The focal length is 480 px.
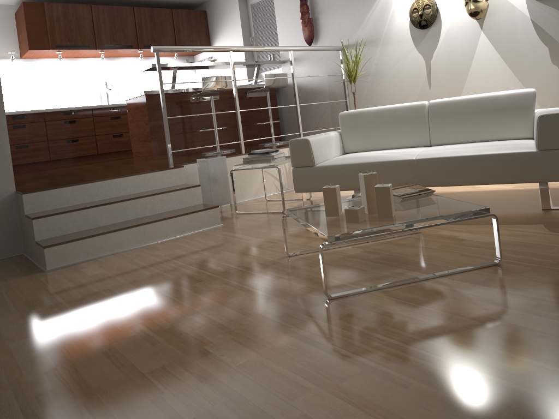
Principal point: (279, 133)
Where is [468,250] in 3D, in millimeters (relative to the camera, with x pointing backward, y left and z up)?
(-2277, -901, -558)

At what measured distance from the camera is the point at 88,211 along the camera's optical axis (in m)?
3.24

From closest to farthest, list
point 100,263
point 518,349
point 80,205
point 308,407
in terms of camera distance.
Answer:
point 308,407, point 518,349, point 100,263, point 80,205

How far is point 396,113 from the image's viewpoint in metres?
3.74

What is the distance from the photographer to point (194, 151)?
18.8ft

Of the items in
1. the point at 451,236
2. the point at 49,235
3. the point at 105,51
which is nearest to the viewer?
the point at 451,236

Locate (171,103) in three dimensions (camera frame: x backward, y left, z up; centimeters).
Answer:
(-557, 126, 35)

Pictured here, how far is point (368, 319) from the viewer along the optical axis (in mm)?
1655

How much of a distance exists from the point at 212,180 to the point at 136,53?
161 inches

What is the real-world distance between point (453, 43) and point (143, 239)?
320 cm

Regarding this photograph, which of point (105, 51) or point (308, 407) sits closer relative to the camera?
point (308, 407)

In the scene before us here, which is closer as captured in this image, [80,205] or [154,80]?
[80,205]

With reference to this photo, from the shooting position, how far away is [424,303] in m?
1.73

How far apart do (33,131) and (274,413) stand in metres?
5.98

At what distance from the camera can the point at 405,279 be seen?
1998mm

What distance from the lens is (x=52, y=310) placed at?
214cm

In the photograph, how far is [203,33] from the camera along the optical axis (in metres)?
7.80

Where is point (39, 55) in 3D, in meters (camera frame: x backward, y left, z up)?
(-6.69, 3.37, 1.08)

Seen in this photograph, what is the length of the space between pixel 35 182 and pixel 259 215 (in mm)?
1983

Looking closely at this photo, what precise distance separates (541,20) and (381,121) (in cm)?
151

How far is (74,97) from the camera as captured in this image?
701 cm

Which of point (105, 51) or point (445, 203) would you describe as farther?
point (105, 51)

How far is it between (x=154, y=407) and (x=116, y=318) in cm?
75
